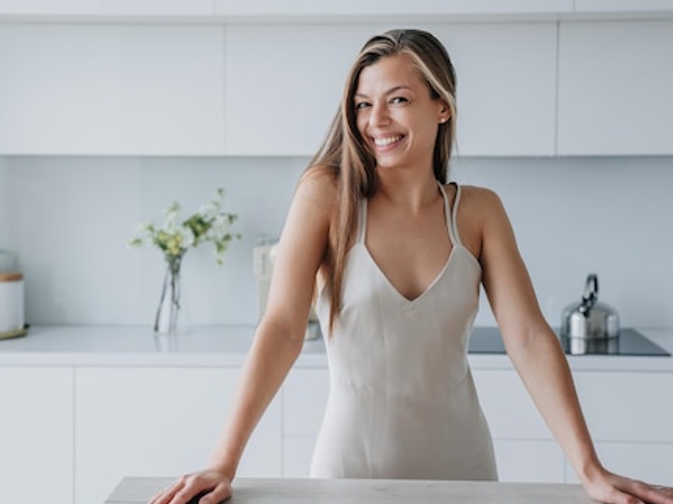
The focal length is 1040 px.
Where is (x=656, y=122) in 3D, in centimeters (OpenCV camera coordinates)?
(91, -37, 295)

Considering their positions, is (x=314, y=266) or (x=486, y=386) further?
(x=486, y=386)

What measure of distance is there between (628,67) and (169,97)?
1.32 m

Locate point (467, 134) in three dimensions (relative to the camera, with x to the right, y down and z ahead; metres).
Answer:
(0.38, -0.34, 2.99)

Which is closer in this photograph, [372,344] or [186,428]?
[372,344]

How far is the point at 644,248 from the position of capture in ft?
10.9

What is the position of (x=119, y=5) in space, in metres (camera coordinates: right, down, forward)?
(-0.60, -0.69, 2.87)

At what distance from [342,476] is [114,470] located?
122 cm

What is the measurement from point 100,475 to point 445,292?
57.6 inches

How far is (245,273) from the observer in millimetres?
3395

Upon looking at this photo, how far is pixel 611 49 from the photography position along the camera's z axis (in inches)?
117

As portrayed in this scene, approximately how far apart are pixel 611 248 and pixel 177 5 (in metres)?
1.56

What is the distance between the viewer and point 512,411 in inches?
112

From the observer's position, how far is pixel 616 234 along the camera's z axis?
3330mm

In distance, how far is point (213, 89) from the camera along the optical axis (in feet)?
9.87

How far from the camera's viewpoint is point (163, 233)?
3.15 metres

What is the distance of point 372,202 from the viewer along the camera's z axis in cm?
190

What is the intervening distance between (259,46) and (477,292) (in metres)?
1.39

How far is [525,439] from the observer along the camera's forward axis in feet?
9.35

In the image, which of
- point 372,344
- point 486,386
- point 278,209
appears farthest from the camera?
point 278,209

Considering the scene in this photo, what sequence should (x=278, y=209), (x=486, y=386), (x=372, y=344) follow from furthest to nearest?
(x=278, y=209) > (x=486, y=386) > (x=372, y=344)

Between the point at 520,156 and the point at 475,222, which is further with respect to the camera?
the point at 520,156

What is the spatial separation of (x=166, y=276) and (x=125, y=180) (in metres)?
0.40
